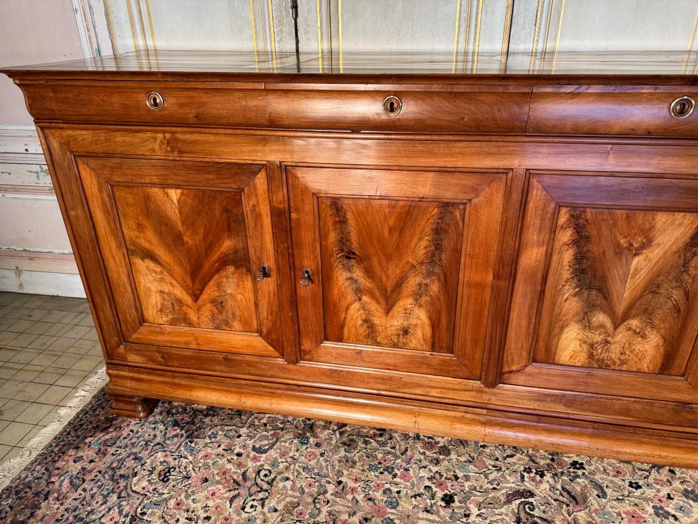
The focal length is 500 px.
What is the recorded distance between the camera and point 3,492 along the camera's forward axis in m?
1.14

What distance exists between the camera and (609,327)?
1.01 m

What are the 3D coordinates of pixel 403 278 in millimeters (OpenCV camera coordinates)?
(116, 34, 1050)

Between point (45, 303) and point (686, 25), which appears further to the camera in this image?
point (45, 303)

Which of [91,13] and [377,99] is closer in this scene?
[377,99]

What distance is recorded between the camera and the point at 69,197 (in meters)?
1.12

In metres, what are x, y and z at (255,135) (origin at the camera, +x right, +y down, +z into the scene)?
(-0.18, -0.25, 0.98)

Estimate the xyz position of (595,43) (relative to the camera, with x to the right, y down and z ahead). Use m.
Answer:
(0.63, -0.56, 1.27)

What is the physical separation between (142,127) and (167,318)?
1.53 feet

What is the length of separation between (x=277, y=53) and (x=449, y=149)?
74cm

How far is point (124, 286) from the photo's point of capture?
47.5 inches

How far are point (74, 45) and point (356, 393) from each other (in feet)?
4.51

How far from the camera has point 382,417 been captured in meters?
1.20

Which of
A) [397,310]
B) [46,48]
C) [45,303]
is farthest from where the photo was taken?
[45,303]

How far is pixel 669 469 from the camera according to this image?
1164 mm

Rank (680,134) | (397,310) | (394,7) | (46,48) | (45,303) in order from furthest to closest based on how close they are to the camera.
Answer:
(45,303), (46,48), (394,7), (397,310), (680,134)

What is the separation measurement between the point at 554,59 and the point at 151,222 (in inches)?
38.3

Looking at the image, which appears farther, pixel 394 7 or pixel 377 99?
pixel 394 7

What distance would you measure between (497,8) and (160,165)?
3.04 ft

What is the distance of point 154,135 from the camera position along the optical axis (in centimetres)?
102

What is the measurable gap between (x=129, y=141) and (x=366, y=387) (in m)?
0.75

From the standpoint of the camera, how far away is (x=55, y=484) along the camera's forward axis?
3.82ft

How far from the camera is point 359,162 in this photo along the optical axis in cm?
95
